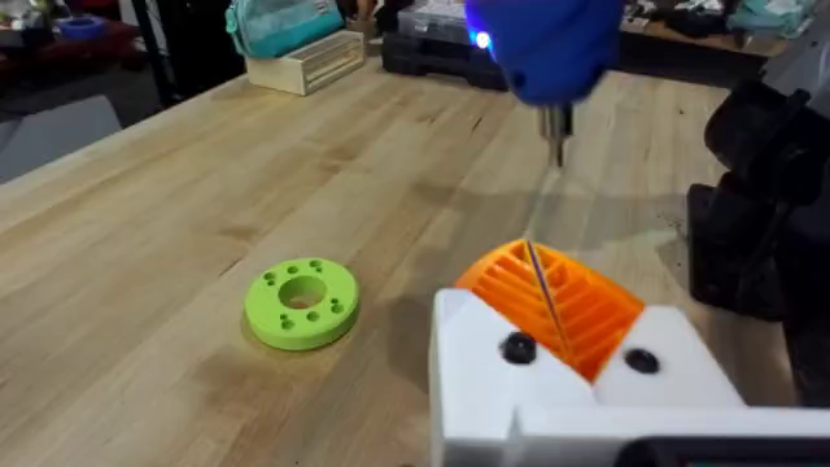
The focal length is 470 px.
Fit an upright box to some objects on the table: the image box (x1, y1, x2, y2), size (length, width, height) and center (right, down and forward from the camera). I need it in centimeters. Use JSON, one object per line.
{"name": "green round disc", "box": [245, 258, 358, 350], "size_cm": [8.2, 8.1, 2.2], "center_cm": [-8.8, 5.9, 37.3]}

